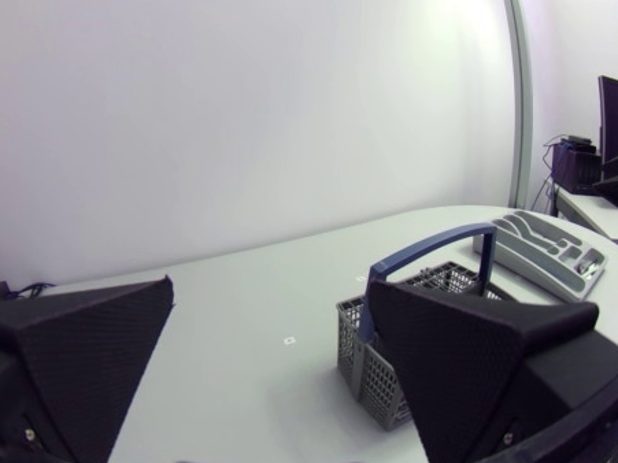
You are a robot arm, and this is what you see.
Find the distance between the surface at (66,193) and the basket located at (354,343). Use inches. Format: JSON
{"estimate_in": 28.2}
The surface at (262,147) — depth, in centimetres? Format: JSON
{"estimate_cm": 76.6}
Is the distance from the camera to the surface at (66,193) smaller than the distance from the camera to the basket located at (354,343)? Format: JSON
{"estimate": false}
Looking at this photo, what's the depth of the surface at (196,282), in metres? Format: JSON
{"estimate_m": 0.674}
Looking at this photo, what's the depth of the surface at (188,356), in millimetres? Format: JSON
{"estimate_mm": 456}
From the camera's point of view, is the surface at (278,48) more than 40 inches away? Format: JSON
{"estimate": false}
